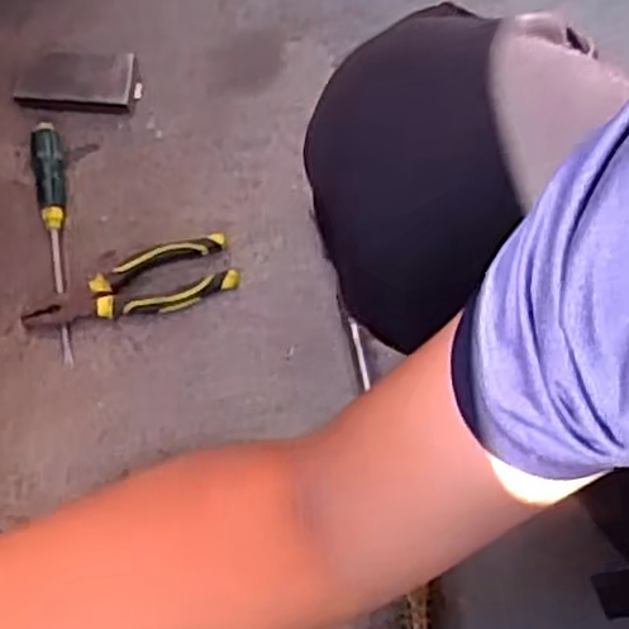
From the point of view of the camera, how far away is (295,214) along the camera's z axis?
870 millimetres

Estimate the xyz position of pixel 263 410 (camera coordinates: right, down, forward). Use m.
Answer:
(-0.046, 0.087, 0.817)

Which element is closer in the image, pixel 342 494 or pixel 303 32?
pixel 342 494

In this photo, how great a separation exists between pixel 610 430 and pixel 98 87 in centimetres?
73.0

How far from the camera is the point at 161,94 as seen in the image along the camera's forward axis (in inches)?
35.82

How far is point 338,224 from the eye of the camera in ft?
1.677

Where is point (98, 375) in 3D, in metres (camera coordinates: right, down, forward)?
(-0.197, 0.056, 0.825)

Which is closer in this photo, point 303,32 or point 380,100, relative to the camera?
point 380,100

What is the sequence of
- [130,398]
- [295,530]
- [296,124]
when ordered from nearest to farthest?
[295,530], [130,398], [296,124]

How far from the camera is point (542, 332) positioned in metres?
0.307

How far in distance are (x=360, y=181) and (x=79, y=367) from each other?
0.427 meters

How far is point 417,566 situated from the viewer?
395mm

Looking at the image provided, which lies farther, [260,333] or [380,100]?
[260,333]

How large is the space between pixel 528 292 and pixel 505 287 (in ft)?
0.056

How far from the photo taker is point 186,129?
904mm

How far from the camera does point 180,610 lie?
37.3 centimetres

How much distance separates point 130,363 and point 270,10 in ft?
1.310

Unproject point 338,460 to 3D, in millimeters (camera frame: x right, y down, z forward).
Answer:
(11, 64, 395)

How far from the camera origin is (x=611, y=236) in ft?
0.930

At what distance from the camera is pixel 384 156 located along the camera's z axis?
487mm

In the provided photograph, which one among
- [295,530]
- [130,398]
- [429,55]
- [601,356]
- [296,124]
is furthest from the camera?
[296,124]

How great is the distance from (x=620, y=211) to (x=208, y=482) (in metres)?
0.211
